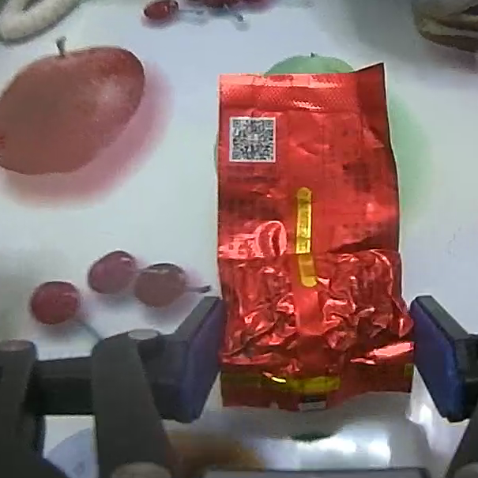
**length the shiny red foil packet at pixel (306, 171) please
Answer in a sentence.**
Tip to tip, the shiny red foil packet at pixel (306, 171) measures about 3.7 inches.

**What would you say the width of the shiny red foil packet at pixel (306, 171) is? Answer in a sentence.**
The shiny red foil packet at pixel (306, 171) is roughly 1.9 inches across.

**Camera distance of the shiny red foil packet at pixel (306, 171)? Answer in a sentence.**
The camera sees the shiny red foil packet at pixel (306, 171) at a depth of 6.4 inches.

